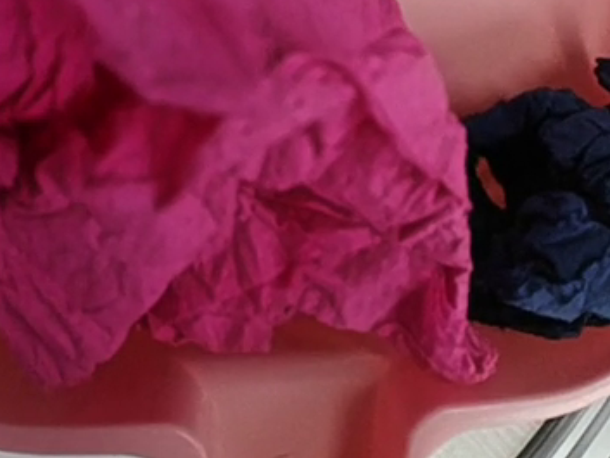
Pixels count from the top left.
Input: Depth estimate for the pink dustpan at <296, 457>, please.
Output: It's 7.2 cm away.
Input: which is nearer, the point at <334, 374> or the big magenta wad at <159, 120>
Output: The big magenta wad at <159, 120>, by the look of it.
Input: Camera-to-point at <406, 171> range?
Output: Roughly 6.0 cm.
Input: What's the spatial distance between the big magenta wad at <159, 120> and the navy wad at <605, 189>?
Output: I'd say 5.5 cm.
